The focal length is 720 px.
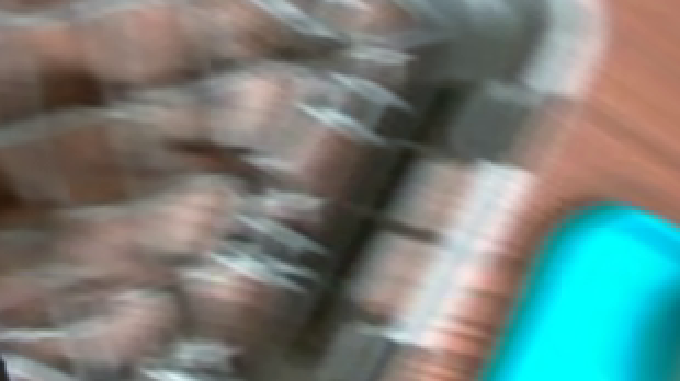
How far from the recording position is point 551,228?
0.367 metres

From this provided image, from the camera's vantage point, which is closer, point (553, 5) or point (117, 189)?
point (553, 5)

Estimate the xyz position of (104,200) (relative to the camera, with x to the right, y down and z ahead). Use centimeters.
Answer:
(-9.4, 0.3, 28.9)

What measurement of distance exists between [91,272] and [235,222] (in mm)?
61

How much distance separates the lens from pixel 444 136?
276mm

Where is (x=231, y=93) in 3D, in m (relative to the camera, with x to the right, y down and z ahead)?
(-0.045, -0.041, 0.297)

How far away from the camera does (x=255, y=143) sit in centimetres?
30.3

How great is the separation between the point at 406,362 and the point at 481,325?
135 mm

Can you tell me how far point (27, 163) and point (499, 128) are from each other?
17.9cm

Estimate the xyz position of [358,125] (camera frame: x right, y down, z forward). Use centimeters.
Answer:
(0.8, -2.9, 31.2)

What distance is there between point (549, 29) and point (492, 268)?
15.0 cm

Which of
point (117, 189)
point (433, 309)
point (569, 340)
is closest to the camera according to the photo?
point (433, 309)

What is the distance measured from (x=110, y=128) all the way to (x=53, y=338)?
3.37 inches

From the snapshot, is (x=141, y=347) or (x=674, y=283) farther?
(x=674, y=283)

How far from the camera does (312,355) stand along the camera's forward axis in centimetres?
27.6

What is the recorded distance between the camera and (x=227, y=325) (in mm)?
311

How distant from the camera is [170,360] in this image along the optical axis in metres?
0.302

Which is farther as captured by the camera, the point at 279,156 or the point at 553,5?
the point at 279,156

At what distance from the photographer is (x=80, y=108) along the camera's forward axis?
0.919ft

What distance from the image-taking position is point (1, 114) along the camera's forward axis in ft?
0.890

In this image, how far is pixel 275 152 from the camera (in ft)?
1.006

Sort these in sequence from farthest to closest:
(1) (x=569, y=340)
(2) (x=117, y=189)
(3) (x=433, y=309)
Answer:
(1) (x=569, y=340)
(2) (x=117, y=189)
(3) (x=433, y=309)

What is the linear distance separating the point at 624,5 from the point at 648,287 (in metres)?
0.153
